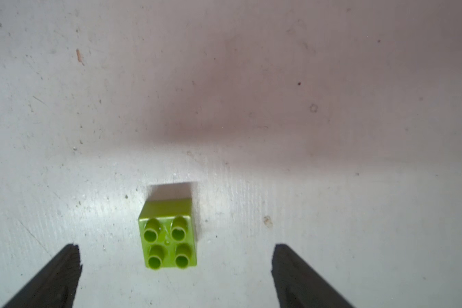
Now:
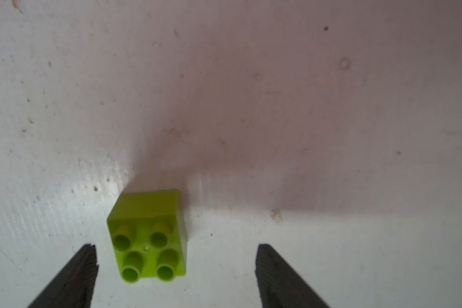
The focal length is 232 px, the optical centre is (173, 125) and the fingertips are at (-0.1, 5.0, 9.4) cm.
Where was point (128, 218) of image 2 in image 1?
[154, 218]
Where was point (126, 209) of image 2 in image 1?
[151, 212]
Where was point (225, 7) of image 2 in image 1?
[229, 67]
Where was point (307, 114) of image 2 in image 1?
[288, 143]
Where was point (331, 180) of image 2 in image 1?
[308, 194]
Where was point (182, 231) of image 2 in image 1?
[194, 232]
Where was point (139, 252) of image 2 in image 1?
[161, 245]
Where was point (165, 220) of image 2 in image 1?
[183, 220]
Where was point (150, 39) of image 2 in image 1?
[174, 86]
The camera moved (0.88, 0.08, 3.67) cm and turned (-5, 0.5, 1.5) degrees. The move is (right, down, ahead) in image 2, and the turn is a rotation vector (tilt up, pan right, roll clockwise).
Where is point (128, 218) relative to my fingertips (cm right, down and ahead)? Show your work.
Match in image 1: (154, 218)
Lens distortion: small
Corrected for the turn = (154, 218) rotated by (5, -0.5, -1.5) degrees = (155, 196)
Shift in x = 155 - 128 = 27 px
Pixels from centre = 155 - 173 = -18 px
Depth = (focal length · move right - pixels from centre · move ahead) / shift = (232 · 0.88 - (-18) · 3.67) / 27 = (204.16 - (-66.06)) / 27 = 270.22 / 27 = 10.0 cm
Right of the camera ≈ -1.9 cm
Down from the camera ≈ 3.7 cm
From the fingertips = (right, down, depth) - fingertips = (-1.9, 3.7, 10.0) - (-0.1, 5.0, 9.4) = (-1.8, -1.3, 0.6) cm
If I closed now, would that point be between the fingertips? maybe
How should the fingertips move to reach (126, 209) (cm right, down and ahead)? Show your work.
Match in image 1: (151, 212)
Lens distortion: small
Corrected for the turn = (151, 212) rotated by (5, -0.5, -1.5) degrees = (152, 190)
Shift in x = 152 - 126 = 26 px
Pixels from centre = 152 - 173 = -21 px
Depth = (focal length · move right - pixels from centre · move ahead) / shift = (232 · 0.88 - (-21) · 3.67) / 26 = (204.16 - (-77.07)) / 26 = 281.23 / 26 = 10.8 cm
Right of the camera ≈ -2.2 cm
Down from the camera ≈ 3.7 cm
From the fingertips = (right, down, depth) - fingertips = (-2.2, 3.7, 10.8) - (-0.1, 5.0, 9.4) = (-2.1, -1.3, 1.4) cm
If I closed now, would that point be between the fingertips? no
